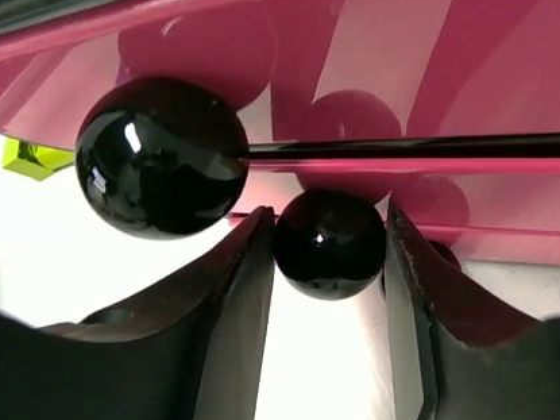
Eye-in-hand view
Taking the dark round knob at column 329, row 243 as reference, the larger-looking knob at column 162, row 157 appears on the left side in the photo.
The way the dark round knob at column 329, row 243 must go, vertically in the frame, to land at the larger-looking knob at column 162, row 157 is up.
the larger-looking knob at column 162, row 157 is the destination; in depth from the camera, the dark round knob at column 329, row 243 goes closer
